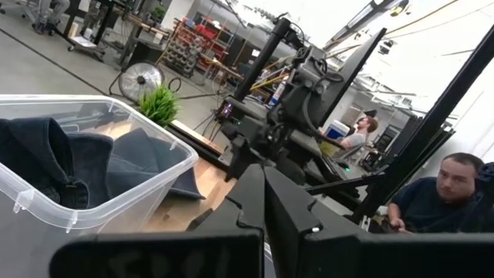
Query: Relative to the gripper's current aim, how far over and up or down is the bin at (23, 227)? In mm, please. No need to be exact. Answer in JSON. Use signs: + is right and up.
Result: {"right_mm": -197, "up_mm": -101}
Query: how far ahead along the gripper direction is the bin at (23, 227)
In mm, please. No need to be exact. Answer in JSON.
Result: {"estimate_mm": 89}
